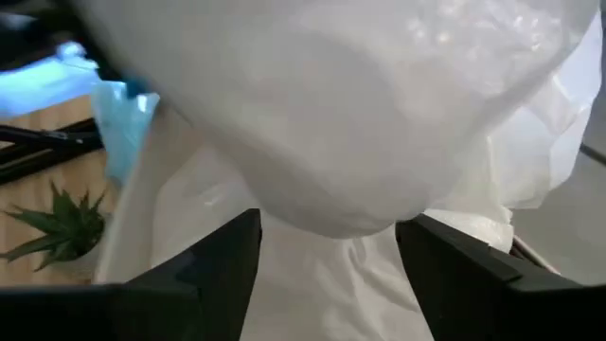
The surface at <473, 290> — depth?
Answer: 6.5 cm
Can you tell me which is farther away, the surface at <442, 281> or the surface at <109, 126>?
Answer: the surface at <109, 126>
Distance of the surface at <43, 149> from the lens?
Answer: 54.8 cm
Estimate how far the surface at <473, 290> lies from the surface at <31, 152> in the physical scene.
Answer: 71.1 cm
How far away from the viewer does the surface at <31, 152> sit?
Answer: 54.3 cm
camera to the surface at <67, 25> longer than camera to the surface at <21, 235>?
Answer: no
